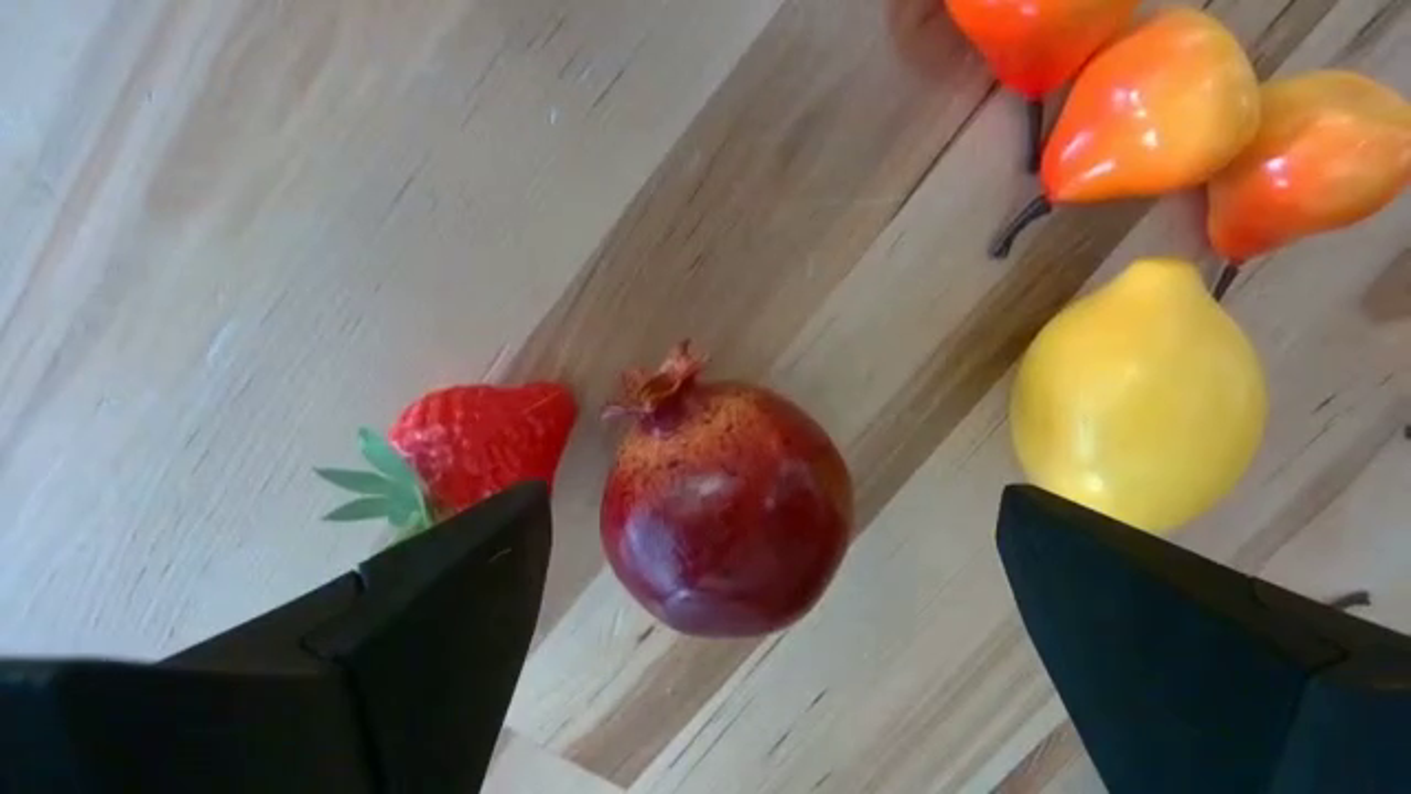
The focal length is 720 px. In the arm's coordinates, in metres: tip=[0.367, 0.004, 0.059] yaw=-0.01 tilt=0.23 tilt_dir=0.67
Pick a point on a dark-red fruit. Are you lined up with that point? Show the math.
Dark-red fruit: pixel (724, 506)
Where the gripper would land: (762, 508)
Error right in the image ≈ -0.007 m
Error up in the image ≈ 0.001 m
Image right, in the arm's axes = (cos(yaw), sin(yaw)) = (cos(-0.01), sin(-0.01)) = (1.000, -0.010)
Image up, in the arm's axes = (-sin(yaw), cos(yaw)) = (0.010, 1.000)
Move = error right * image right + error up * image up = -0.007 * (1.000, -0.010) + 0.001 * (0.010, 1.000) = (-0.007, 0.001) m
New position = tip + move = (0.367, 0.004) + (-0.007, 0.001) = (0.360, 0.005) m
Distance to move = sqrt((-0.007)^2 + 0.001^2) = 0.007 m
Lined up (within 0.02 m)? 0.007 < 0.02, so yes
